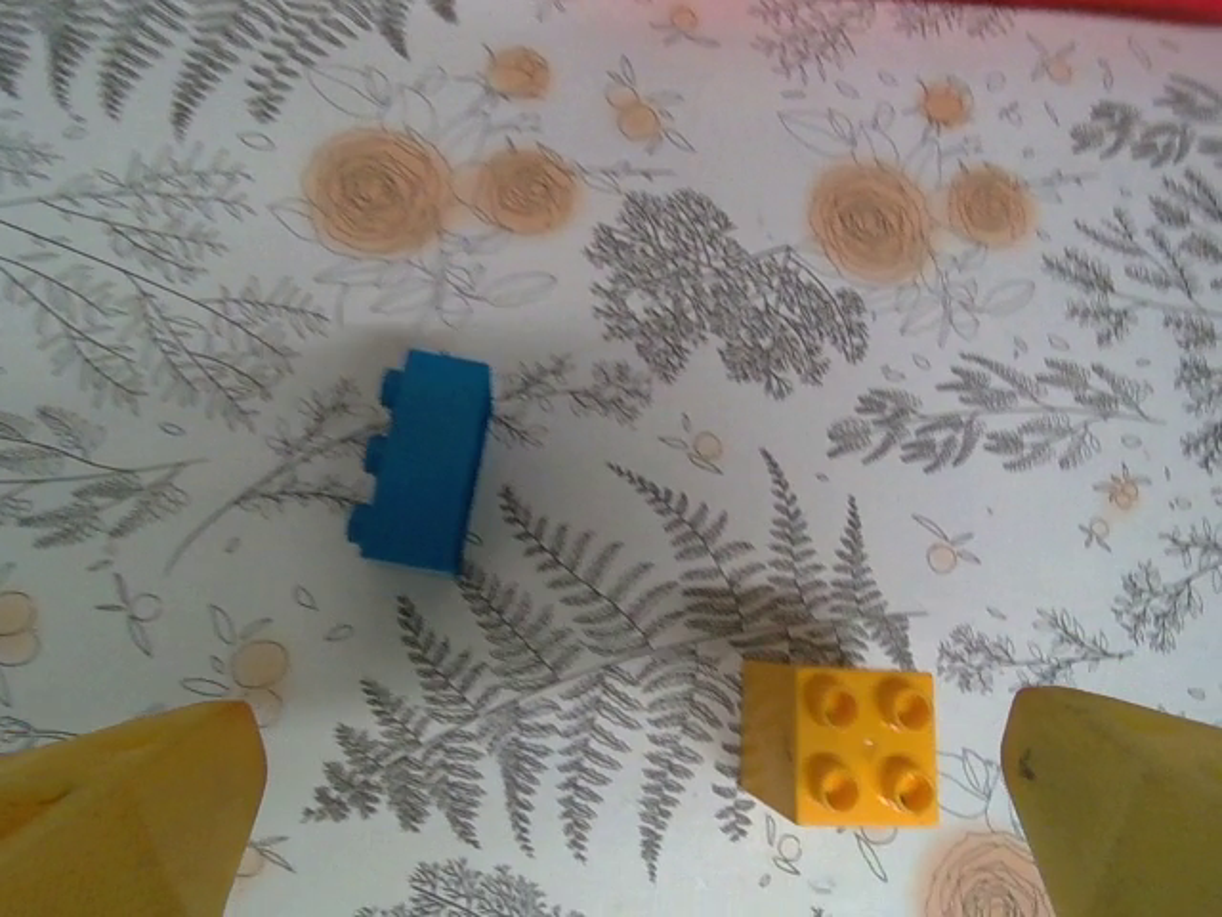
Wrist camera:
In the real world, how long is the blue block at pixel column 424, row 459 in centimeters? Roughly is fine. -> 5 cm
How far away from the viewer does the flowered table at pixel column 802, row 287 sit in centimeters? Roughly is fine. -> 22 cm
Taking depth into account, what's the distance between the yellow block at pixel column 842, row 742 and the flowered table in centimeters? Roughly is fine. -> 13 cm
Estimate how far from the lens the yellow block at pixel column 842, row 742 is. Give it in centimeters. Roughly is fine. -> 15 cm
